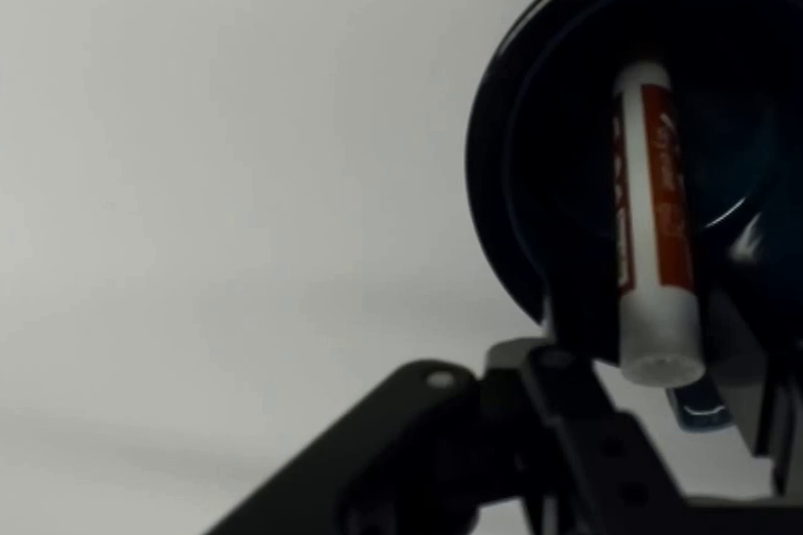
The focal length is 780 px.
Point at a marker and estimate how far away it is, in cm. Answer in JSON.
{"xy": [659, 307], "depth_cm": 17.3}
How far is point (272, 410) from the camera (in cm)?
30.2
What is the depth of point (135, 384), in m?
0.302
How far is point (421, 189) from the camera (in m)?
0.275
